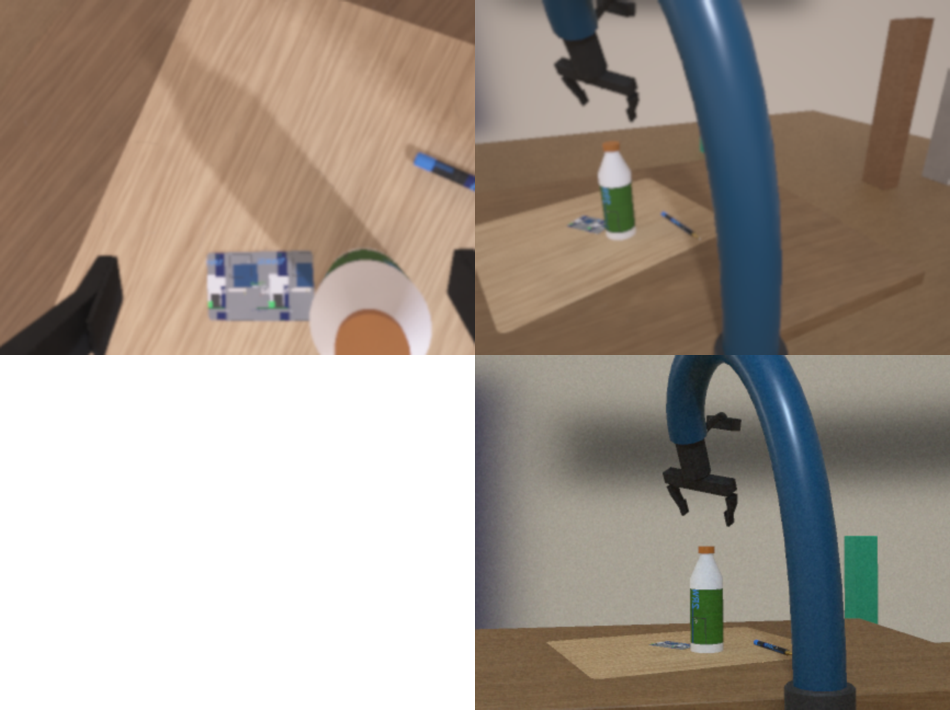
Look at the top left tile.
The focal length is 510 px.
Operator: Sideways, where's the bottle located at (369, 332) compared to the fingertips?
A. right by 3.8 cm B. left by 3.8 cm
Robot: A.
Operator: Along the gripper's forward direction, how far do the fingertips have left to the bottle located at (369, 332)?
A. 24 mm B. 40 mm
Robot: A.
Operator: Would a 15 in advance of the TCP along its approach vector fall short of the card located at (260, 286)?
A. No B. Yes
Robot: A.
